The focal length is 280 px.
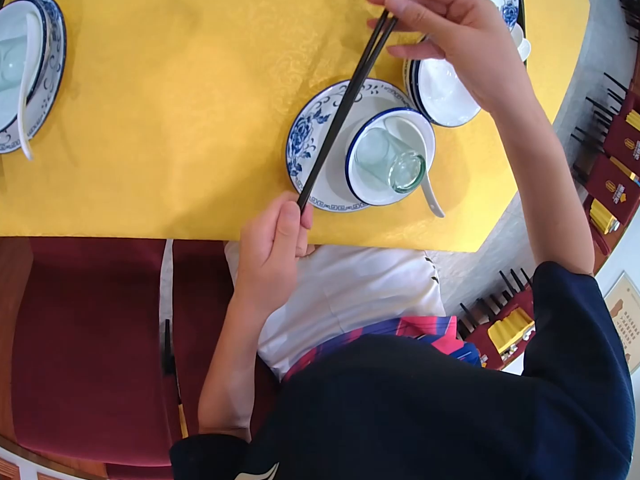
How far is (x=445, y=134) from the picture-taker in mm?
330

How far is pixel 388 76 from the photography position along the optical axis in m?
0.250

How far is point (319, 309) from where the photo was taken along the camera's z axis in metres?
0.470

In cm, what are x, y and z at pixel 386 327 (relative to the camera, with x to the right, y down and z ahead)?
(10.9, 14.1, 41.9)

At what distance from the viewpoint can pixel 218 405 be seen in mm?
286

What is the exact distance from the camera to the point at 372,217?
38.9 centimetres

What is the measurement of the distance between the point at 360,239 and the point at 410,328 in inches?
6.60

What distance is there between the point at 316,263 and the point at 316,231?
5.49 inches

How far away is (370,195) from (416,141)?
79 mm

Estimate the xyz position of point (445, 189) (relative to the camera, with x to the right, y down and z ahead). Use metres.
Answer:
(0.202, -0.084, 0.404)

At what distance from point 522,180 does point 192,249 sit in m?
0.655

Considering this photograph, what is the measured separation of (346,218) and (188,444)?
0.376 metres

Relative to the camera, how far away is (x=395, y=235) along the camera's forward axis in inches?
17.01

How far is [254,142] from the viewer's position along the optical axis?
25.9cm

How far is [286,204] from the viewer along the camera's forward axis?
0.243m

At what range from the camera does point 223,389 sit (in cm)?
28.4

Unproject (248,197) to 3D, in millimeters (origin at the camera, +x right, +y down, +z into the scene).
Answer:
(-79, -48, 296)
